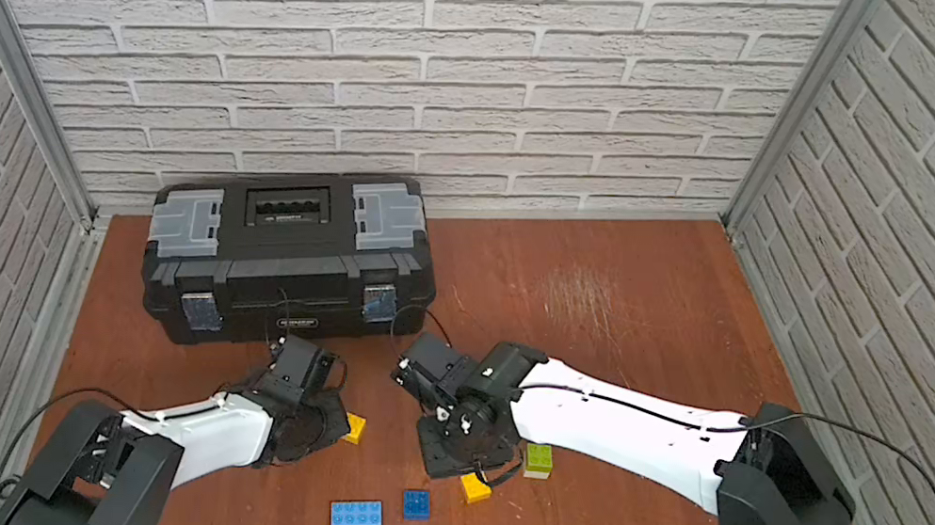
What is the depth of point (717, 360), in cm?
104.2
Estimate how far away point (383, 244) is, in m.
0.954
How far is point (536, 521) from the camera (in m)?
0.887
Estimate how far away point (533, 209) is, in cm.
126.9
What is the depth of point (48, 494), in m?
0.482
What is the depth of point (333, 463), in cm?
93.5
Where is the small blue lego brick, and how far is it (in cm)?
(417, 504), 87.7 cm
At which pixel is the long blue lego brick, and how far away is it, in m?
(347, 517), 0.872 m
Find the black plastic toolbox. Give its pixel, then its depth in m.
(226, 259), 0.924 m
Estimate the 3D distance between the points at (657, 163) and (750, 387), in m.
0.409
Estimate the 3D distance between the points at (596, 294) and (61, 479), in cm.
87.9
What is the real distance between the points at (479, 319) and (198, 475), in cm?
60.8
